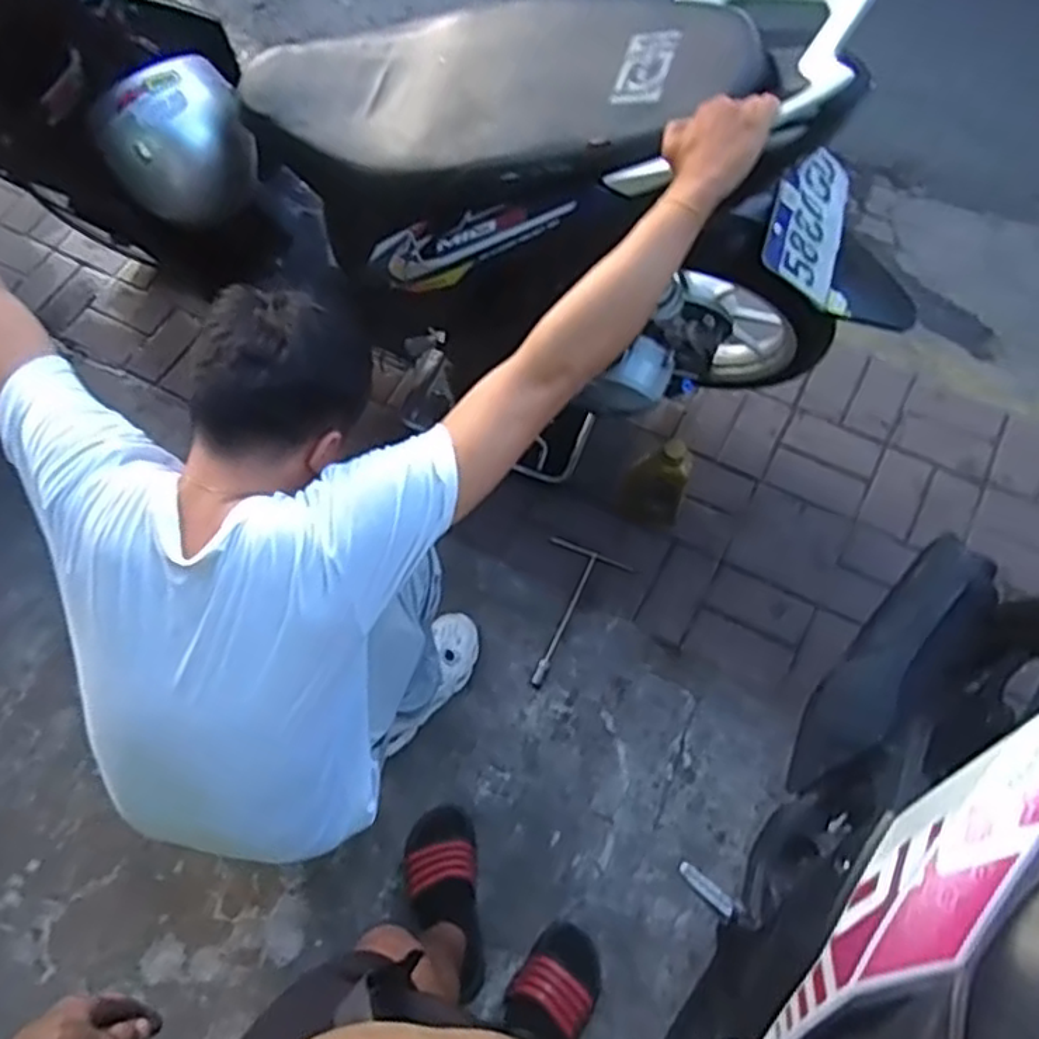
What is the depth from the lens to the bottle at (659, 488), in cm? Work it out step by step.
Opposite edges: (672, 438), (643, 524)
True size across the line of sight ≈ 17.2 cm
Apparent size = √((672 − 643)² + (524 − 438)²) = 91 px
Focal length ≈ 810 px
Depth = focal length × true size / apparent size = 810 × 17.2 / 91 = 153.1 cm
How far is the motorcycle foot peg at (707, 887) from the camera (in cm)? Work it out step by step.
Opposite edges: (680, 862), (734, 916)
True size across the line of sight ≈ 8.9 cm
Apparent size = √((734 − 680)² + (916 − 862)²) = 76 px
Depth = focal length × true size / apparent size = 810 × 8.9 / 76 = 94.9 cm
